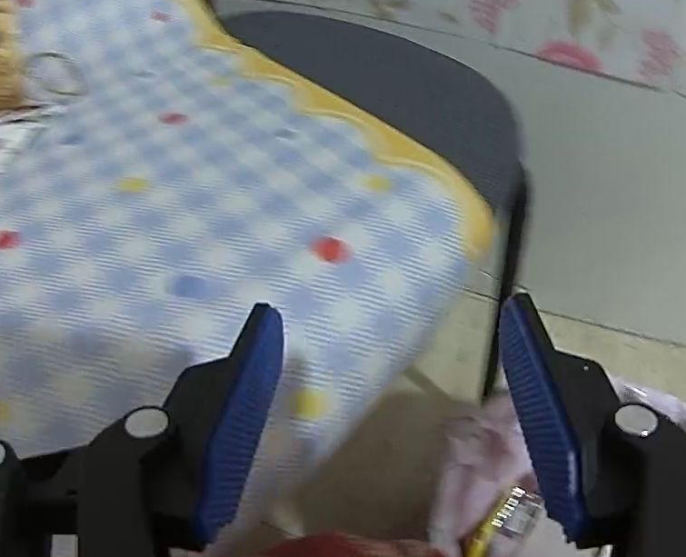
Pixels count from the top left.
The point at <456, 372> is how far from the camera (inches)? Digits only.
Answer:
31.0
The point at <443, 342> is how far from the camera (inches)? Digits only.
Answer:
32.4
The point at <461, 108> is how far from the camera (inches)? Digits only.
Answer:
14.6
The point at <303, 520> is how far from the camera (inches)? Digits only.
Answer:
25.3
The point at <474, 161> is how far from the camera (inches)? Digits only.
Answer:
13.2
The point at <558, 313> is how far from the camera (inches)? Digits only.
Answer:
33.3
